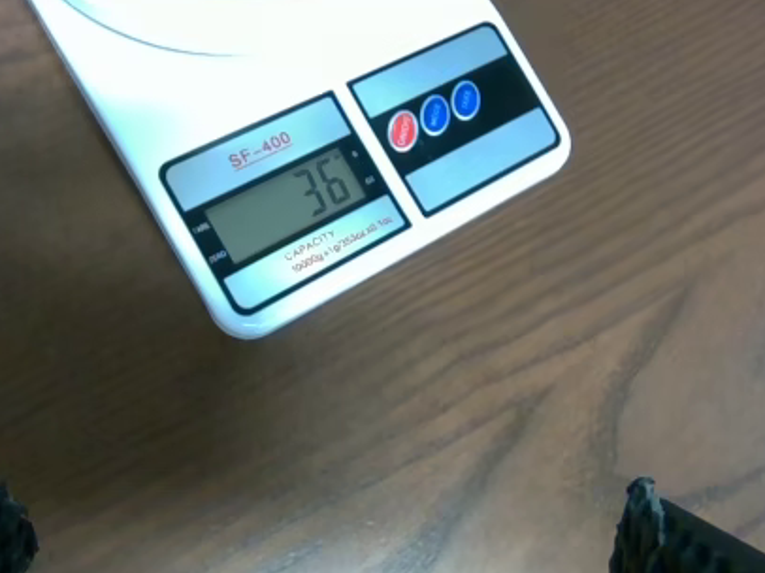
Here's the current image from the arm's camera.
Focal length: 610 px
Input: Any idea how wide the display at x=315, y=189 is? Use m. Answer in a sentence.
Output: The estimated width of the display at x=315, y=189 is 0.020 meters.
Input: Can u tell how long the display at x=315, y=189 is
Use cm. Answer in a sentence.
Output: The overall length of the display at x=315, y=189 works out to 5.1 centimeters.
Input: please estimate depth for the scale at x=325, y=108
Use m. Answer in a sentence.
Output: The depth of the scale at x=325, y=108 is 0.210 meters.
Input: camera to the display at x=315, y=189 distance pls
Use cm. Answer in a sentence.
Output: The estimated depth of the display at x=315, y=189 from the camera is 20.4 centimeters.
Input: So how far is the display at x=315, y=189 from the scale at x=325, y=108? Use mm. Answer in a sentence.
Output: The actual distance between the display at x=315, y=189 and the scale at x=325, y=108 is close to 30 millimeters.
